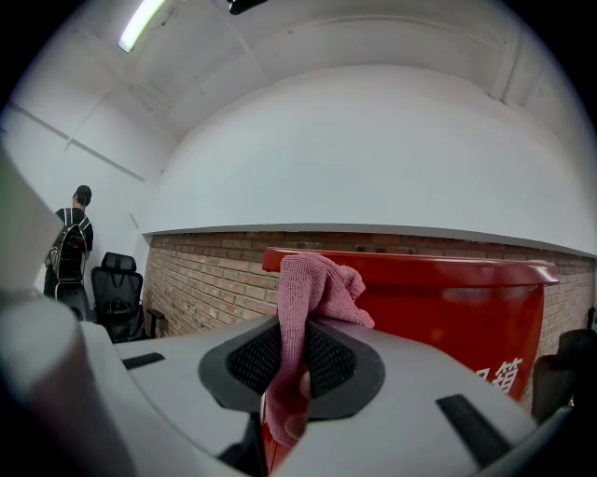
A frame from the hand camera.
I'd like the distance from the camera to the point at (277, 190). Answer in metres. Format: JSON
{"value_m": 0.534}

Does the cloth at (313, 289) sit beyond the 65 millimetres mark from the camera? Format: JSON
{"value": true}

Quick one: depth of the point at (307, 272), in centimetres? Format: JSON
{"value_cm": 9.6}

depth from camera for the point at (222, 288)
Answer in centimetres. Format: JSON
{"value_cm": 71.4}

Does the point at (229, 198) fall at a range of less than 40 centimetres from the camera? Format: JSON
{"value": false}

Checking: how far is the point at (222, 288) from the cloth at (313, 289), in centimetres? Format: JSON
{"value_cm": 77.6}

